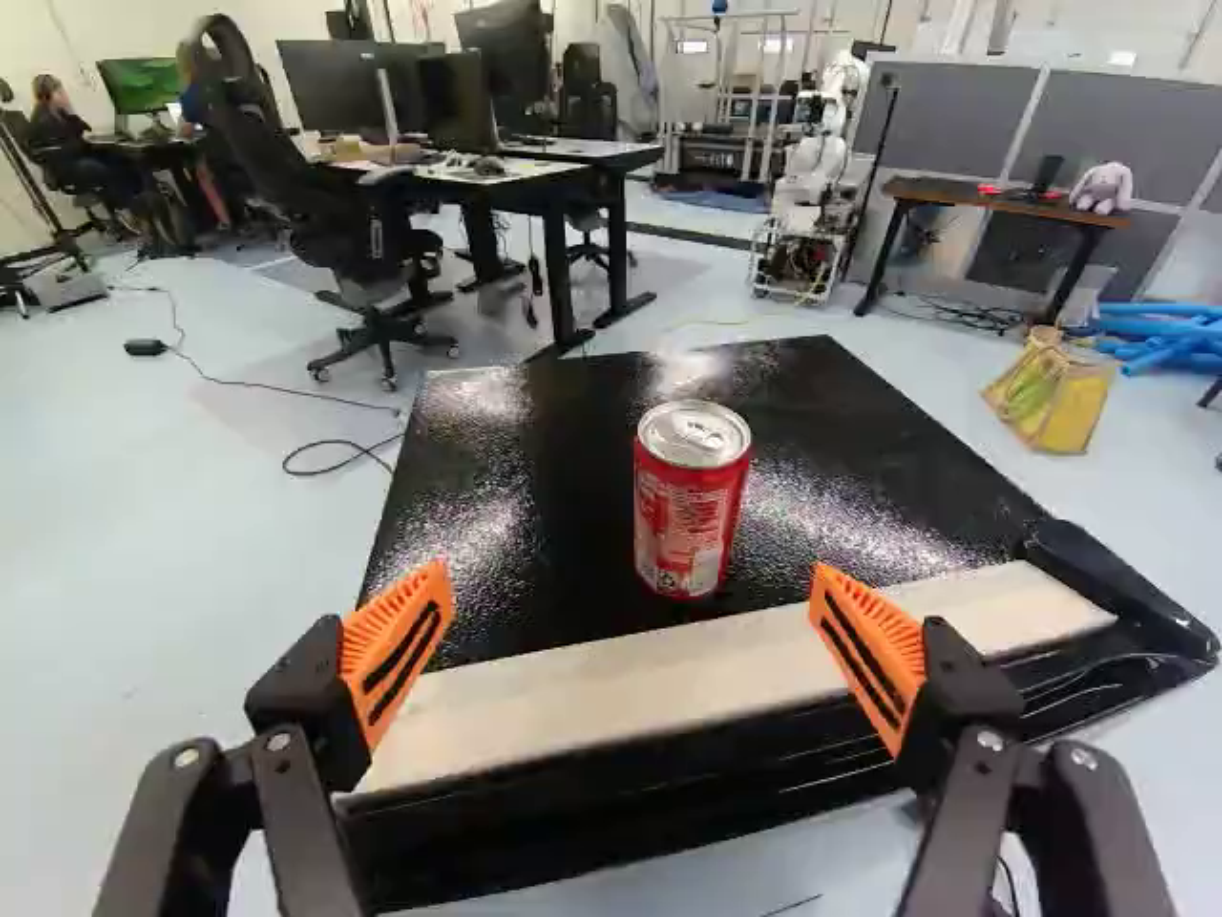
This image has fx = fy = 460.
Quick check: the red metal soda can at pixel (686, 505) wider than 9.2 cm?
no
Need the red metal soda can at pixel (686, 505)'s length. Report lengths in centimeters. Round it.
11 cm
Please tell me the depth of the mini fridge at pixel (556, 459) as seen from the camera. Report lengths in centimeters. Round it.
38 cm
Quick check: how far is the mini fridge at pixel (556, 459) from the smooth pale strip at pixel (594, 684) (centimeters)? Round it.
19 cm
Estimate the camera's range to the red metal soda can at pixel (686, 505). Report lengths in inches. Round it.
9 in
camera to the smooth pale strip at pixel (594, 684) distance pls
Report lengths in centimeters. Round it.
23 cm
